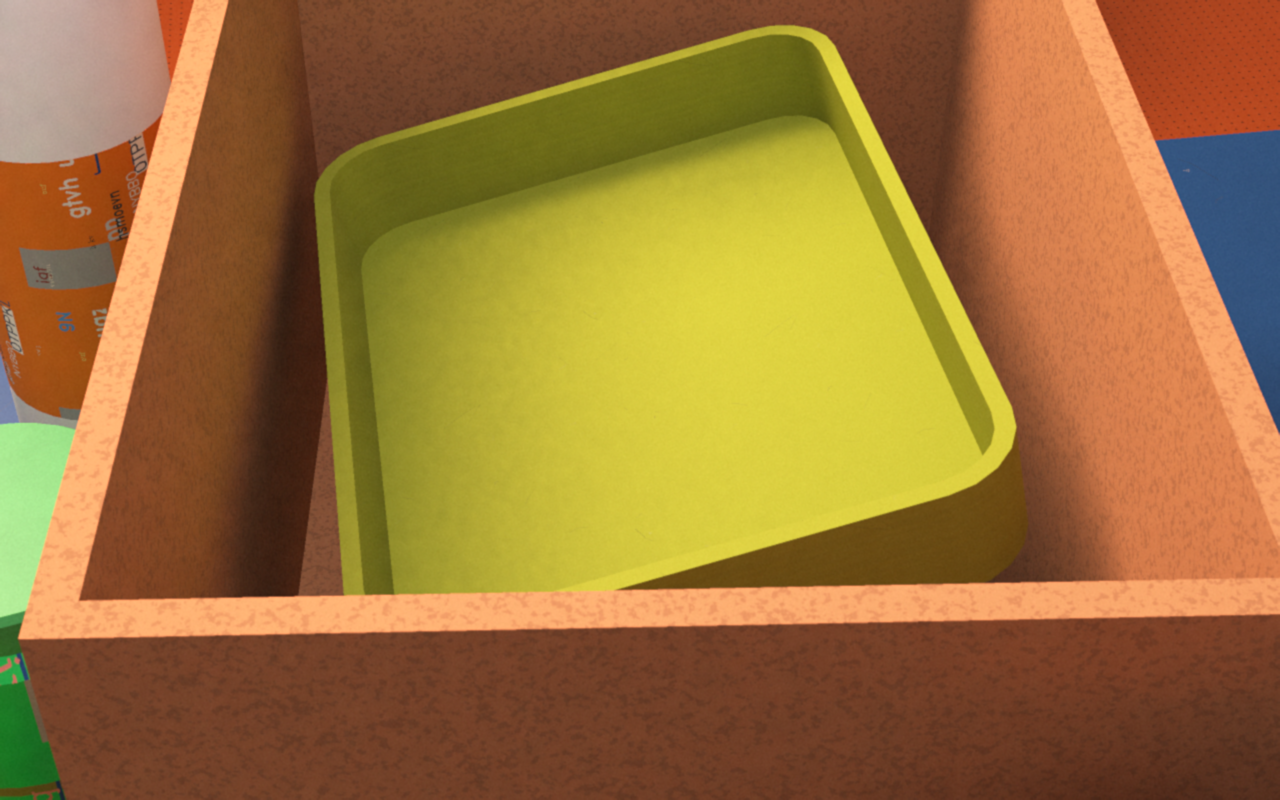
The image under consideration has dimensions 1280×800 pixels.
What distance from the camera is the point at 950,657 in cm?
38.5

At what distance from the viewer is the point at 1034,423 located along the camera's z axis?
0.60m

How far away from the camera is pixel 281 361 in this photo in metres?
0.65

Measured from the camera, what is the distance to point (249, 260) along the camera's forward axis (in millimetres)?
585

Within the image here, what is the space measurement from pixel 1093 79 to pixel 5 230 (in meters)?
0.35

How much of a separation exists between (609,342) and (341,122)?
6.73 inches

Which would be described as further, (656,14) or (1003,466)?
(656,14)

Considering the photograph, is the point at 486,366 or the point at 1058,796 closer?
the point at 1058,796

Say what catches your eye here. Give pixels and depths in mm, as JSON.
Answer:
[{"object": "tray", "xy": [655, 344], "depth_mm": 621}]

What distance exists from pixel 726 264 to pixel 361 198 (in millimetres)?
137

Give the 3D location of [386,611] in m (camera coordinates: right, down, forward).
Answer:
(-0.050, 0.041, 0.378)

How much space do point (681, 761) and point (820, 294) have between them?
9.77 inches

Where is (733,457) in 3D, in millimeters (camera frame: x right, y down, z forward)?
(28, 17, 575)

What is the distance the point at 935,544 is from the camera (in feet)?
1.67

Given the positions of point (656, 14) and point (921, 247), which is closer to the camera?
point (921, 247)

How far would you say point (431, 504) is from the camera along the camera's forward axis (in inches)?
23.18

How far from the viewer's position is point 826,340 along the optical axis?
0.60m

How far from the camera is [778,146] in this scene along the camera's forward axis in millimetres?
685
